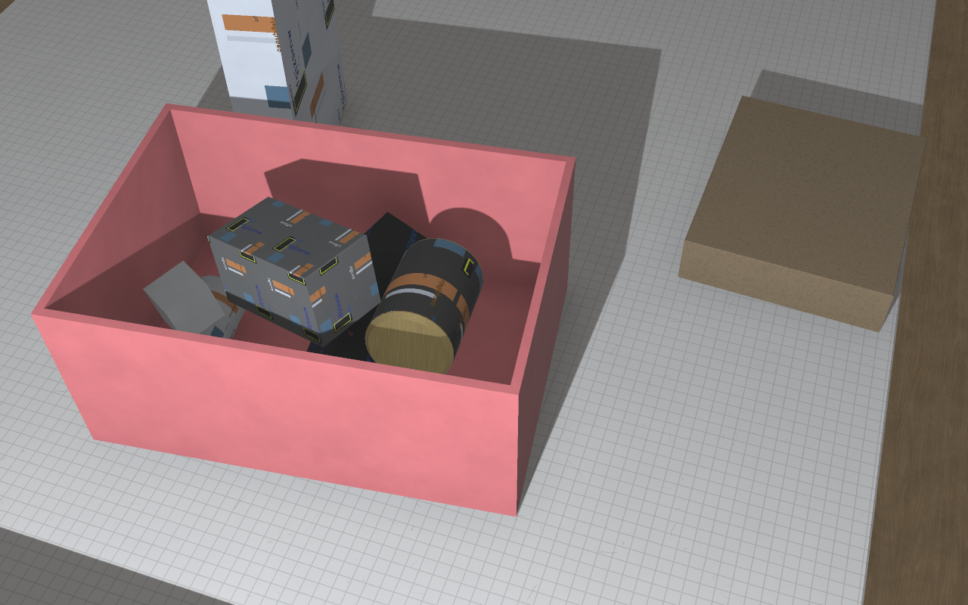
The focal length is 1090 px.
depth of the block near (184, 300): 37 in.
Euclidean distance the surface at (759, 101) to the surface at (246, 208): 22 in.
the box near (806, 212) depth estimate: 42 in.
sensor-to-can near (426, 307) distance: 34 in.
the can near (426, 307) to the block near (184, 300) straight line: 9 in.
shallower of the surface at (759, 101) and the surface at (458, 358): The surface at (458, 358).
